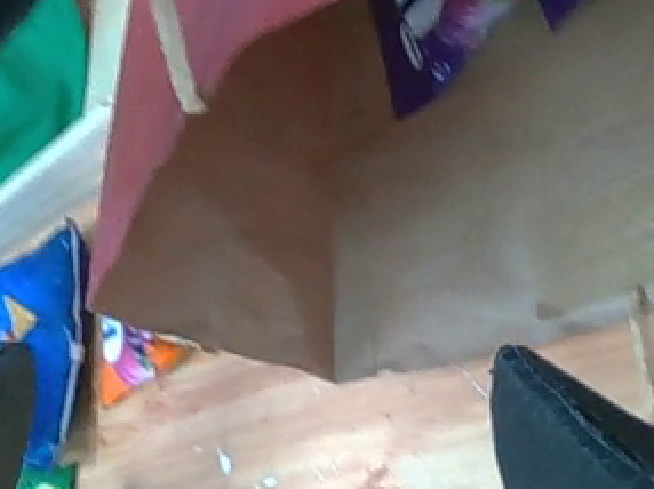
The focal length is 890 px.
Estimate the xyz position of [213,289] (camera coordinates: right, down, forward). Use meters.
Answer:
(-0.046, 0.018, 0.363)

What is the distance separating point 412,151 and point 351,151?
0.04 metres

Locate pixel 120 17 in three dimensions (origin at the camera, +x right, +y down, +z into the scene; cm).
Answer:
(-15.9, -17.5, 67.9)

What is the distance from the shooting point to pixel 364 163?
43.0 cm

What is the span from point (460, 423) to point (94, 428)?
0.32 m

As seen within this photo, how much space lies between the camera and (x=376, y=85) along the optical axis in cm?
43.4

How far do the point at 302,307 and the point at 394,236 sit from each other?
0.05 m

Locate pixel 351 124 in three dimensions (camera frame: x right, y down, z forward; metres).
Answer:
(0.012, -0.059, 0.442)

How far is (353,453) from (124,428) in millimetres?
215

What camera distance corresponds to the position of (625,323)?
31.3 cm

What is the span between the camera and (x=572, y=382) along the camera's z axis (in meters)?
0.12

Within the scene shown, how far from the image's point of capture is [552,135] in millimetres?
351

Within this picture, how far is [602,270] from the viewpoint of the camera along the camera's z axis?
323mm

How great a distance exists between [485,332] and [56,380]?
0.36 meters

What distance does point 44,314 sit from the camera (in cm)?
64.9

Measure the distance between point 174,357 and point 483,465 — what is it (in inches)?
9.09

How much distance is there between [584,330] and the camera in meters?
0.33

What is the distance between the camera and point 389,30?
427mm
